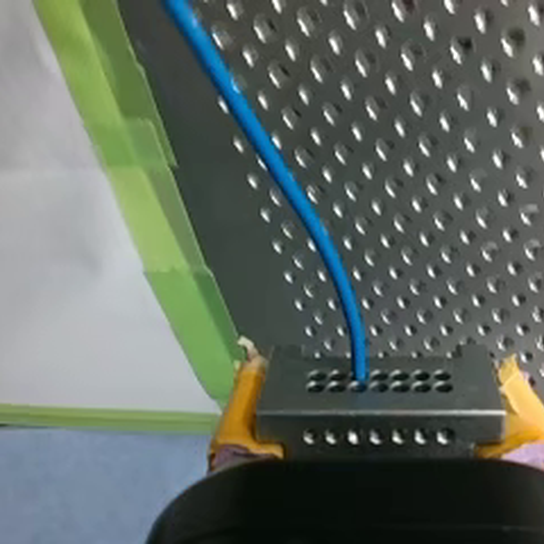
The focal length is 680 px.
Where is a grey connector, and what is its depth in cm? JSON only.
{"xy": [384, 393], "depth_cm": 12.4}
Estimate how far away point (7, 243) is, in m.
0.419
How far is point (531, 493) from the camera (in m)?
0.084
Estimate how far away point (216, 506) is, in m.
0.084
